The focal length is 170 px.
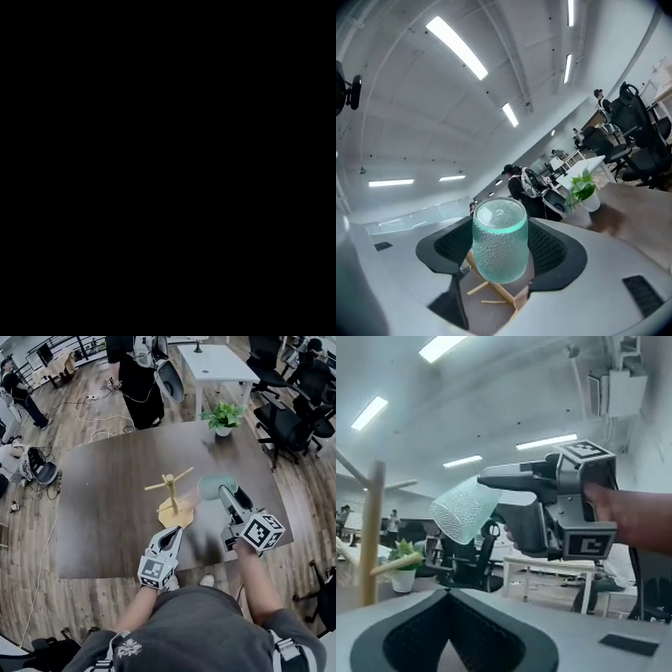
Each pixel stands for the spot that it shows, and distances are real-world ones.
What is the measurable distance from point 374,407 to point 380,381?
85.9 centimetres

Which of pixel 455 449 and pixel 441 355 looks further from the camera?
pixel 455 449

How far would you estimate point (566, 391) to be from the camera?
9.415ft

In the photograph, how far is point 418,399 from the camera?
2.78m

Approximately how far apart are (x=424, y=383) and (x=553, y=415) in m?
2.63

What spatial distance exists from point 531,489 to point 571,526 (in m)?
0.08

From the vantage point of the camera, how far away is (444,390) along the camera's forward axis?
8.821 ft

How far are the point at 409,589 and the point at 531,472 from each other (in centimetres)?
66.8

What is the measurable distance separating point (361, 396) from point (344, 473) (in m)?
1.86

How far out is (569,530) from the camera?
19.0 centimetres

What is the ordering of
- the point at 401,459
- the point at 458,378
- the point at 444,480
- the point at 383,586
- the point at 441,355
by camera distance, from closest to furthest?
the point at 383,586 → the point at 441,355 → the point at 458,378 → the point at 401,459 → the point at 444,480

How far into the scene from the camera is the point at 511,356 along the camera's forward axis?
218.6 cm

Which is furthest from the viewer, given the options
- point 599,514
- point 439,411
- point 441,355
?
point 439,411

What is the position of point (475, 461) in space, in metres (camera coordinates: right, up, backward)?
(-0.895, 1.402, -5.592)

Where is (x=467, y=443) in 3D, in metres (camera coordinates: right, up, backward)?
(-0.922, 1.651, -4.478)

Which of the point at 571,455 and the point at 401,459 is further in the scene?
the point at 401,459

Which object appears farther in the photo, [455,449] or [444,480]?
[444,480]

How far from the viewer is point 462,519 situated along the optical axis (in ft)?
0.73

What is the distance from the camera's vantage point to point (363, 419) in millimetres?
2069

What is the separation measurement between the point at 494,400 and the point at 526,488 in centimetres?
345.1

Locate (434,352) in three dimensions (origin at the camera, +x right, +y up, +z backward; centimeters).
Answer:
(-59.4, 162.2, -137.1)

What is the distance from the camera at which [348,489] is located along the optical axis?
3932 mm

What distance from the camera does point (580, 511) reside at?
199 millimetres
